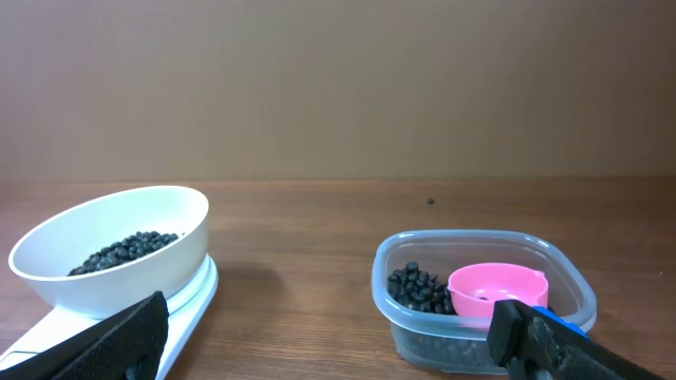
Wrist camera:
For the hand to aim right at the scale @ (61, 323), up or down according to its camera?
Answer: Down
What is the forward (approach-axis) distance from the jaw tips to the scale?
Answer: About 6.6 inches
How much lateral travel brings the tool tip in line with the scale?
Answer: 10.3 inches left
fingertips to the pink scoop under 5 inches?
Answer: No
Tool tip moves 20 inches along its heading. Still short of the bowl @ (163, 209) afterwards?
Answer: No
